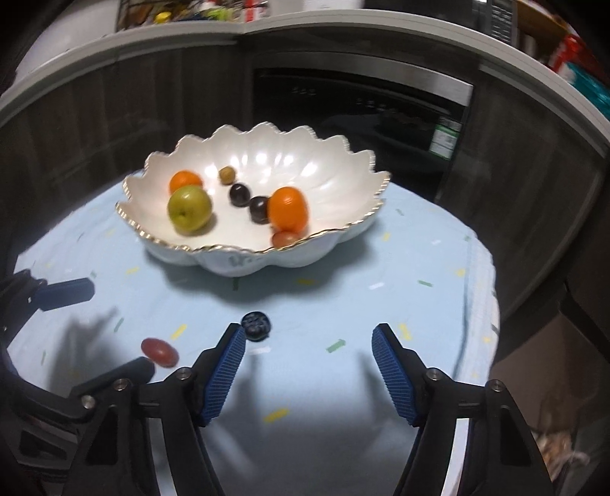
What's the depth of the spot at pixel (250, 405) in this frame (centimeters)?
~12.4 centimeters.
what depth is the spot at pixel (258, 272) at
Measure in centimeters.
~20.4 centimeters.
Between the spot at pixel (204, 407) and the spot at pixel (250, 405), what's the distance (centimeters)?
~7.5 centimeters.
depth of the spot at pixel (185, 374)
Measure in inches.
~2.8 inches.
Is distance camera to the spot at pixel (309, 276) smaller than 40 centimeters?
Yes.
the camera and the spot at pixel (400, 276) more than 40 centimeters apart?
No.
